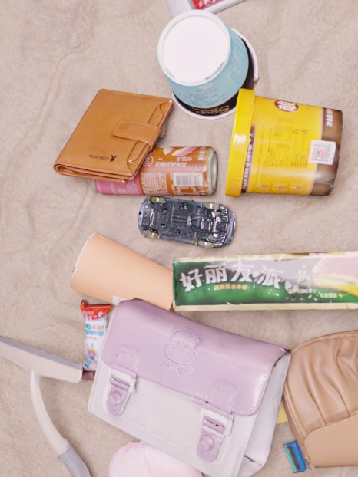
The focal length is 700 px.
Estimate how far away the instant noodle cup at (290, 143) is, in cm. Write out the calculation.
Endpoints: (230, 143), (341, 143)
Actual size ≈ 12.2 cm
Size in pixels = 341 - 230 = 111 px
Depth = focal length * actual size / size in pixels = 700 * 12.2 / 111 = 76.9 cm
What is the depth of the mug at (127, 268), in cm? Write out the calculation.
Endpoints: (76, 260), (174, 299)
Actual size ≈ 12.7 cm
Size in pixels = sqrt((174 - 76)^2 + (299 - 260)^2) = 105 px
Depth = focal length * actual size / size in pixels = 700 * 12.7 / 105 = 84.7 cm
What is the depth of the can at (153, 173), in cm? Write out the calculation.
Endpoints: (95, 181), (217, 180)
Actual size ≈ 14.6 cm
Size in pixels = sqrt((217 - 95)^2 + (181 - 180)^2) = 122 px
Depth = focal length * actual size / size in pixels = 700 * 14.6 / 122 = 83.8 cm
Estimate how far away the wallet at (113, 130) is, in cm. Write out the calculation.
Endpoints: (54, 169), (172, 100)
Actual size ≈ 16.1 cm
Size in pixels = sqrt((172 - 54)^2 + (169 - 100)^2) = 137 px
Depth = focal length * actual size / size in pixels = 700 * 16.1 / 137 = 82.3 cm
